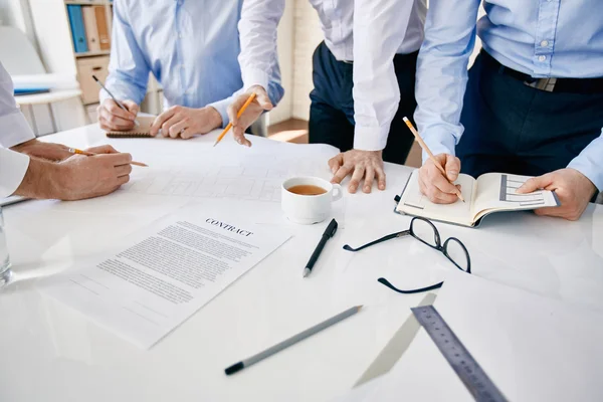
- Note to self: check how much farther the yellow pencil at [429, 153] is from the camera than the contract document at [165, 272].
- around 22.7 centimeters
- Note to self: check how much farther the eyeglasses at [430, 240] is from the camera than pixel [190, 323].
- around 16.6 centimeters
- Note to self: check how much farther the dark trousers at [343, 105] is from the camera than the open notebook at [474, 198].
- around 38.4 centimeters
- Looking at this photo, what's the depth of pixel [278, 262]?
- around 73.5 centimeters
- Tell me how far it is between the dark trousers at [343, 105] and the yellow pencil at [429, 153].
- around 39.4 centimeters
- How far does pixel [230, 78] lie from the point of view of this shot?
- around 148.9 centimeters
- So how far is the contract document at [165, 272] from the open notebook at [474, 198]?
- around 50.5 centimeters
